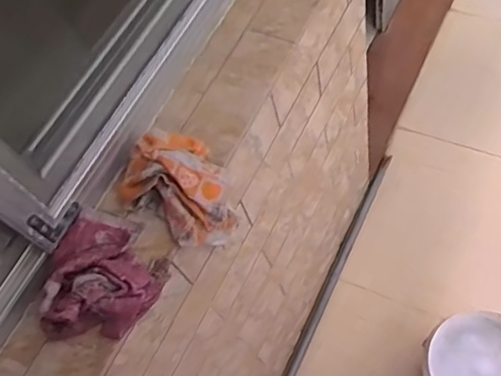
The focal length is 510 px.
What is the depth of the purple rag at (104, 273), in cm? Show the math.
Edges: (104, 212), (104, 336)
Physical size ≈ 15.3 cm
Apparent size = 336 − 212 = 124 px
Distance = focal length × physical size ÷ apparent size = 510 × 15.3 ÷ 124 = 62.9 cm
